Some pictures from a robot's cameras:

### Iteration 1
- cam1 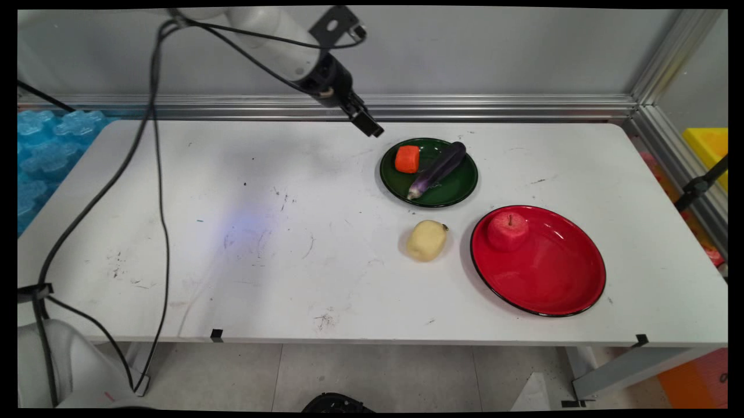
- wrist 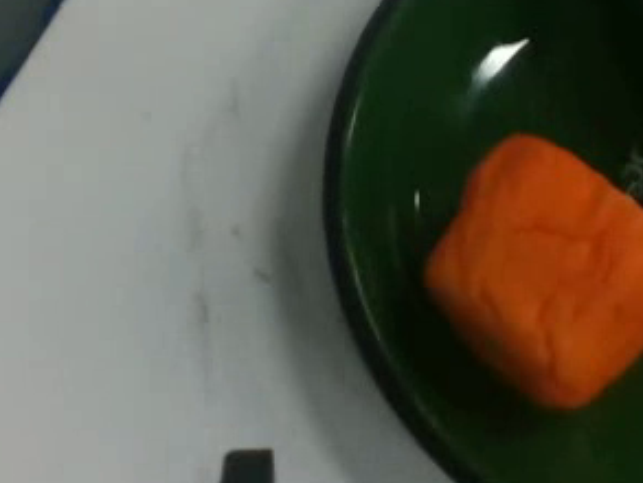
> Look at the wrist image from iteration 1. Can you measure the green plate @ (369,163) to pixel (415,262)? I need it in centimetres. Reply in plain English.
Best guess: 3.1 centimetres.

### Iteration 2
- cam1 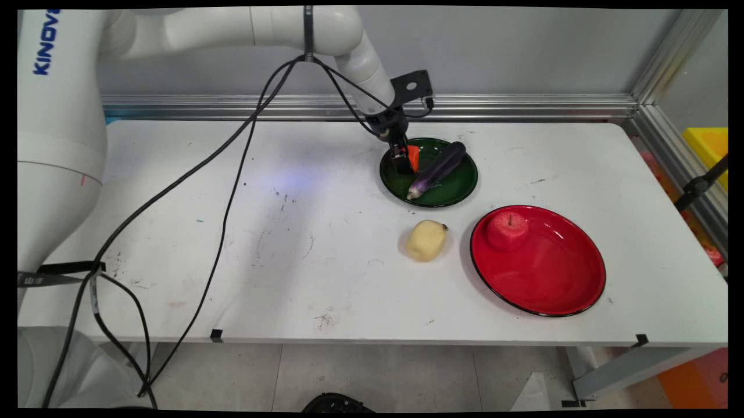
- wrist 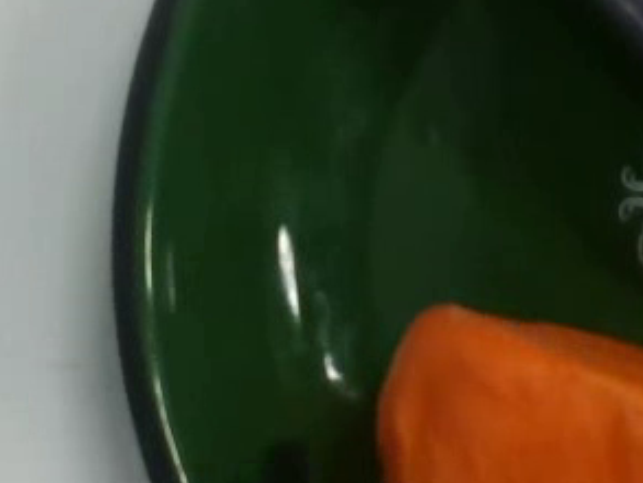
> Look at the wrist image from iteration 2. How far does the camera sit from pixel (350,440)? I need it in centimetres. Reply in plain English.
It's roughly 22.8 centimetres from the lens.
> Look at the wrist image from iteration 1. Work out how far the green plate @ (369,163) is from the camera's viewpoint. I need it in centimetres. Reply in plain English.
Roughly 36.8 centimetres.
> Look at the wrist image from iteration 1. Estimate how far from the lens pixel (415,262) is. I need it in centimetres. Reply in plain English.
About 37.0 centimetres from the camera.
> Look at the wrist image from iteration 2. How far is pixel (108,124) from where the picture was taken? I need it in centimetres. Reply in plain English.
25.1 centimetres.
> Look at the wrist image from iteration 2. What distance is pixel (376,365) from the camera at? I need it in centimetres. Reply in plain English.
Pixel (376,365) sits about 23.1 centimetres away.
